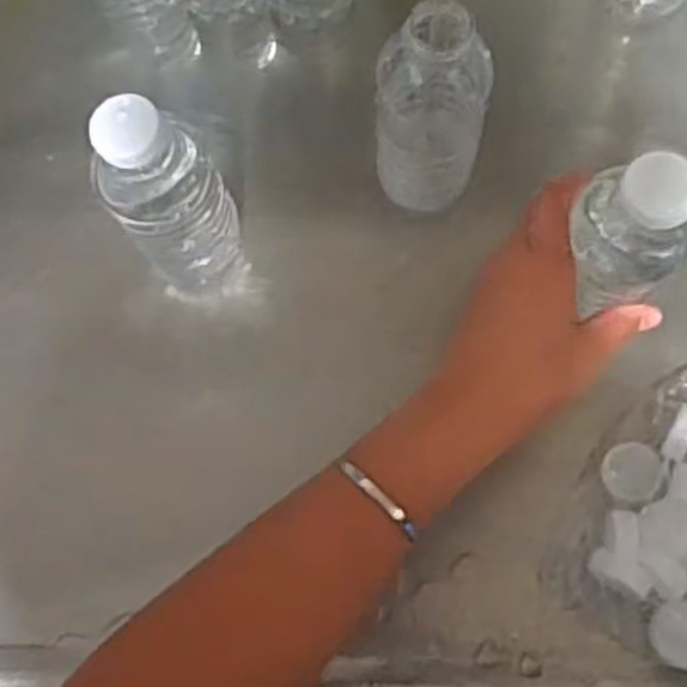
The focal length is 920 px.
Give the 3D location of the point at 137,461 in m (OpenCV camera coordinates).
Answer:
(-0.122, 0.068, 0.546)

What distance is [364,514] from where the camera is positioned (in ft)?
1.305

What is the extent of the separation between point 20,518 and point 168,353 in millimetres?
124

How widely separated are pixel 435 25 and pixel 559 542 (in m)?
0.283

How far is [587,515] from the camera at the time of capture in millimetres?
515

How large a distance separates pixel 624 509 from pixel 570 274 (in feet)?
0.470

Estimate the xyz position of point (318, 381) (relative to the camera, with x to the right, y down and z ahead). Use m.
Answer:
(-0.015, 0.021, 0.558)

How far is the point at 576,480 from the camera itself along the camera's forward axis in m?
0.525

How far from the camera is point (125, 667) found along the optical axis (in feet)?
1.222

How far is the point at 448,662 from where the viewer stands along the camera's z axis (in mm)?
497

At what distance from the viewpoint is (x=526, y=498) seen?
52.4cm

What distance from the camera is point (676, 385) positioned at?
0.530 m

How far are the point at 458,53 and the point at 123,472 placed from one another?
0.306 meters

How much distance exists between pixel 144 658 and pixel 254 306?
0.779 ft

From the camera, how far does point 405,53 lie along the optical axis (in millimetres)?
421

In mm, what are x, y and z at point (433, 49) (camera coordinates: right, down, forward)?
(41, -134, 407)

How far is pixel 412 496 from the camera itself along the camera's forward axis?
0.409m

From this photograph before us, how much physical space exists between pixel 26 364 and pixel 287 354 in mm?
156
